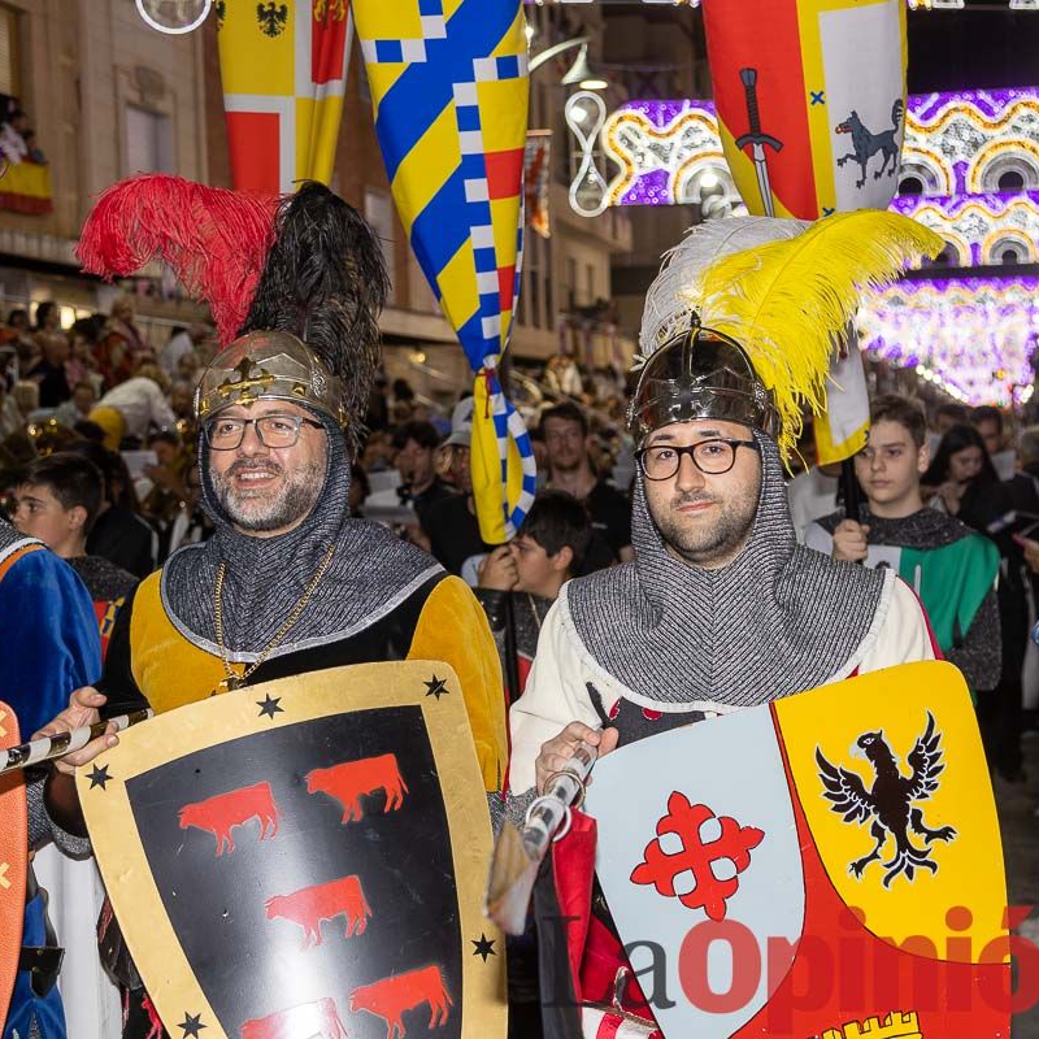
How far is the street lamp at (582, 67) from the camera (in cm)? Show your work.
Edge pixels: (561, 82), (608, 82)
True size ~ 26.1 cm
Size in pixels = 608 - 561 = 47 px
Focal length ~ 1570 px
Depth = focal length * true size / size in pixels = 1570 * 26.1 / 47 = 871.9 cm
